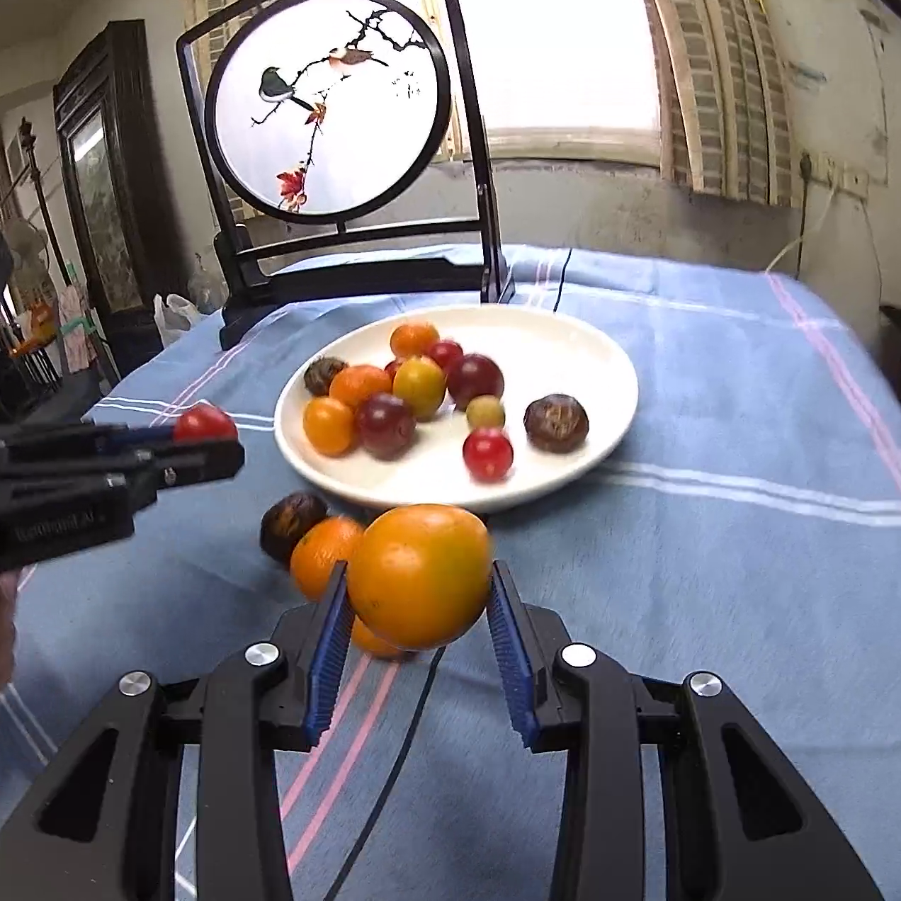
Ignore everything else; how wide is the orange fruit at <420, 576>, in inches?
1.4in
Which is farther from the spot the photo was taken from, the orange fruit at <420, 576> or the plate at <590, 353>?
the plate
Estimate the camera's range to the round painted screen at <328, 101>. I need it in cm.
33.8cm
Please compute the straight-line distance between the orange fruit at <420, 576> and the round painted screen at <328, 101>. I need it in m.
0.484m
